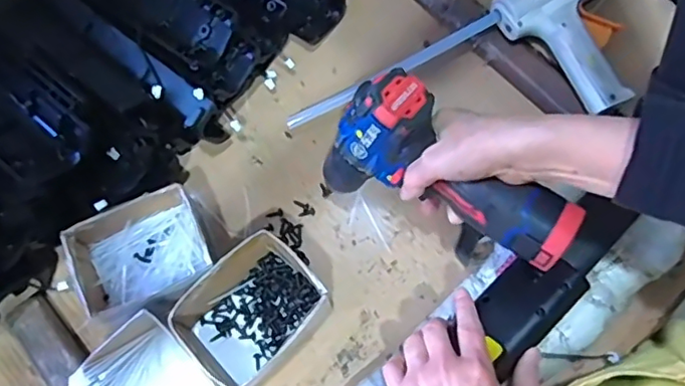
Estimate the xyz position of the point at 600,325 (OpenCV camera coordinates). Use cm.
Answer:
(22.2, 11.4, 51.1)

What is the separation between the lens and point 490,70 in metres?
0.656

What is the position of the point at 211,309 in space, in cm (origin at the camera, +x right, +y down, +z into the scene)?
(-12.6, 11.2, 57.1)

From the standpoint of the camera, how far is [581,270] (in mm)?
504

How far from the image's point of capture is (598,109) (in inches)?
23.64

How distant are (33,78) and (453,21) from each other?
0.429 m

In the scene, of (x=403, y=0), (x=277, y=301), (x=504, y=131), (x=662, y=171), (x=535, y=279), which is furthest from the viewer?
(x=403, y=0)

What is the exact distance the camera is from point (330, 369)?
563 millimetres

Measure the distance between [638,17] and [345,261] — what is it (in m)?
0.443

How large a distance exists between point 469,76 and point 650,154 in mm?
313

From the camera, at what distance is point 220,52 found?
621 millimetres

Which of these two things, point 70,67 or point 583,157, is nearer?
point 583,157

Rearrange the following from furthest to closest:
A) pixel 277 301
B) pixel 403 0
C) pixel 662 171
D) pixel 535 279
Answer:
pixel 403 0, pixel 277 301, pixel 535 279, pixel 662 171

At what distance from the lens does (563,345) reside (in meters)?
0.506

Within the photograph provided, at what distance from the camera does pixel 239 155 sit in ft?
2.095

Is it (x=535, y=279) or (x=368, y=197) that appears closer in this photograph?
(x=535, y=279)

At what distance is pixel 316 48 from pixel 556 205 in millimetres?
342

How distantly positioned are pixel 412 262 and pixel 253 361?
0.593 feet

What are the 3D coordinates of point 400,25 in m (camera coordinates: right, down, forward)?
(0.067, -0.194, 0.688)

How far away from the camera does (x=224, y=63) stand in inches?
24.43

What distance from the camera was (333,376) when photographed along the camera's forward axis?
0.561 m

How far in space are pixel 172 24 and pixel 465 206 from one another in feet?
1.186

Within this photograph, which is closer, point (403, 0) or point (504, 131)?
point (504, 131)
